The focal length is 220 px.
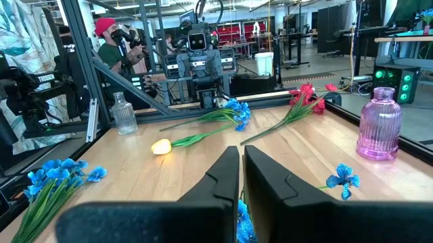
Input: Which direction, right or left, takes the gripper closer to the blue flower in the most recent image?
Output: left
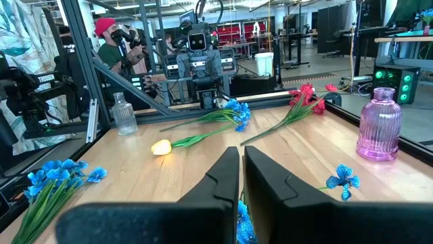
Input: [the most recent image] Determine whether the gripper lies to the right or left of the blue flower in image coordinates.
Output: right
